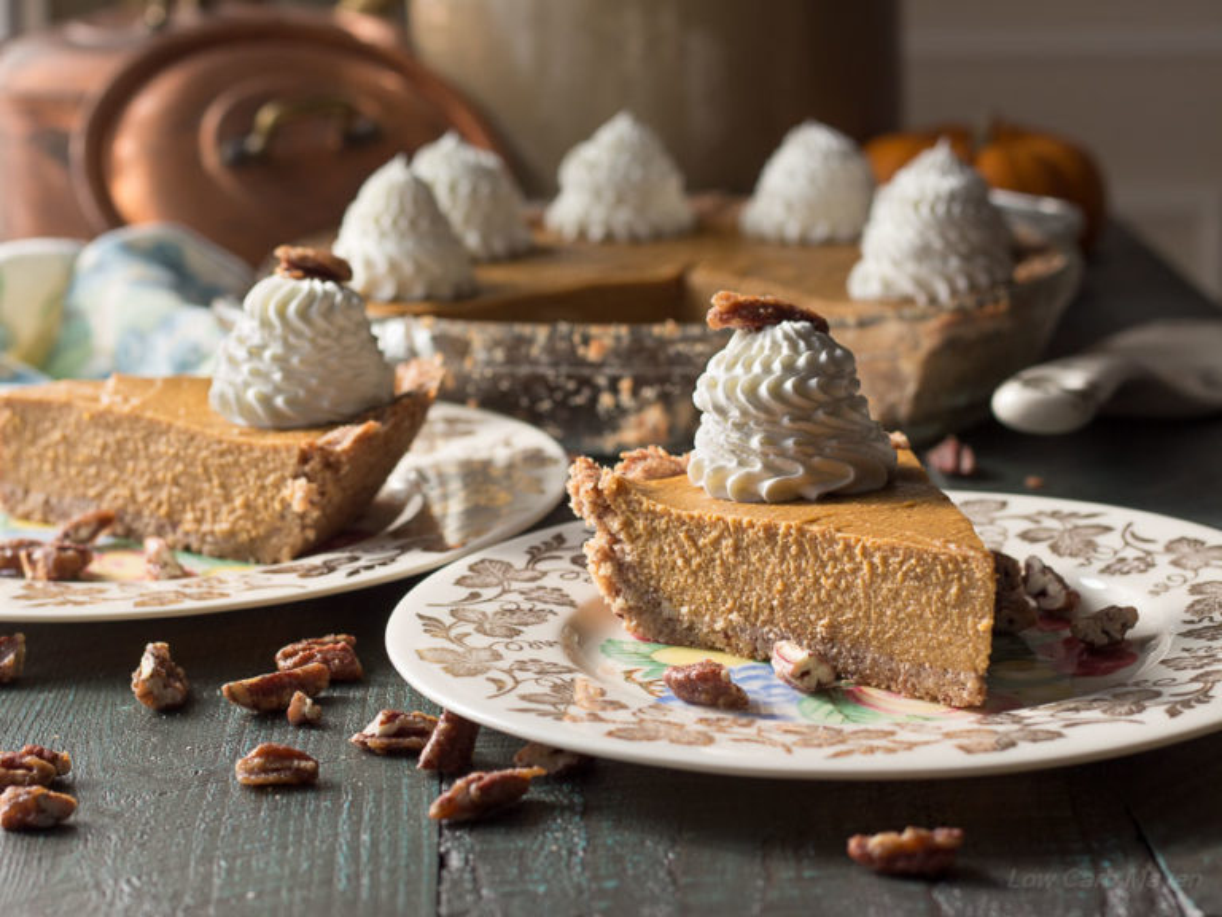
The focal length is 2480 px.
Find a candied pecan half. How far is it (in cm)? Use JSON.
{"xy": [482, 793], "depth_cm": 53.9}
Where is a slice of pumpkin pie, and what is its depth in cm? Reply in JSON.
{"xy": [793, 522], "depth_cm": 59.8}
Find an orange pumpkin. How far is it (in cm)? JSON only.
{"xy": [1007, 163], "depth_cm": 110.6}
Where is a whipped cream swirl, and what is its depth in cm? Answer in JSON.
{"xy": [785, 421], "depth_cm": 61.1}
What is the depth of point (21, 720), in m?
0.59
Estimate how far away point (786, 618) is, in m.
0.60
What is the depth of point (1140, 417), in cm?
83.0
